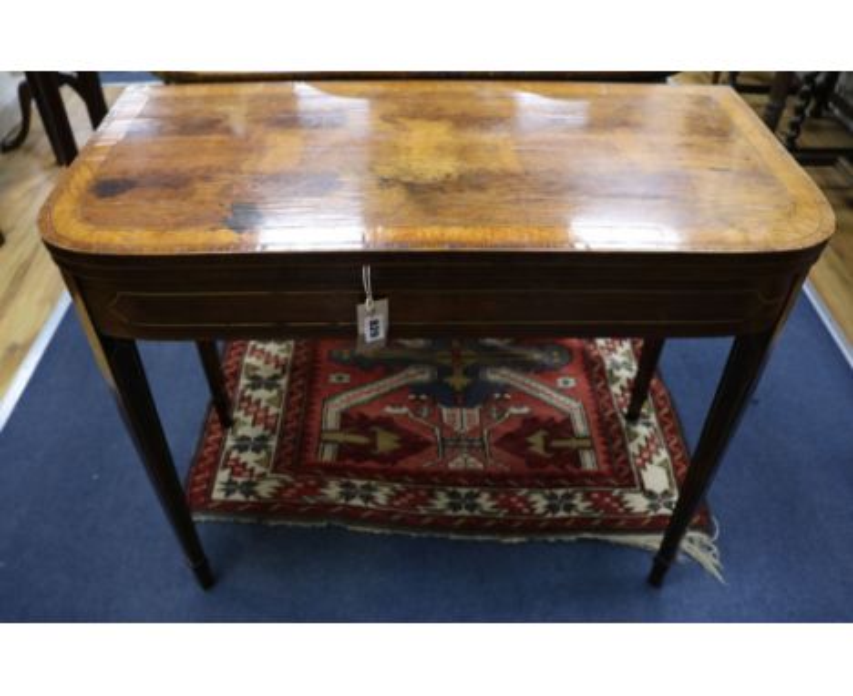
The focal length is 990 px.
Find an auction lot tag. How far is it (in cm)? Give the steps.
Pixel: (370, 317)
Edges: (369, 266), (372, 348)
Size in the image = √((372 - 369)² + (348 - 266)²) = 82 px
Physical size ≈ 9.7 cm
Depth = focal length · physical size / size in the image = 990 · 9.7 / 82 = 117.1 cm
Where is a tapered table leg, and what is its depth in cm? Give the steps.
Pixel: (150, 441)
Edges: (93, 330), (206, 587)
Size in the image = √((206 - 93)² + (587 - 330)²) = 281 px
Physical size ≈ 36.7 cm
Depth = focal length · physical size / size in the image = 990 · 36.7 / 281 = 129.3 cm
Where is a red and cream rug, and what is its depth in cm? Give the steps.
Pixel: (447, 441)
Edges: (206, 430), (684, 456)
Size in the image = √((684 - 206)² + (456 - 430)²) = 479 px
Physical size ≈ 84.7 cm
Depth = focal length · physical size / size in the image = 990 · 84.7 / 479 = 175.1 cm
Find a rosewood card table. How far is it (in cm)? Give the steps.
Pixel: (434, 228)
Edges: (41, 228), (833, 223)
Size in the image = √((833 - 41)² + (228 - 223)²) = 792 px
Physical size ≈ 95.5 cm
Depth = focal length · physical size / size in the image = 990 · 95.5 / 792 = 119.4 cm
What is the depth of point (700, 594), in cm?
154.3
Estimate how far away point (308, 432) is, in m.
1.77
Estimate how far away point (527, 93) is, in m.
1.41
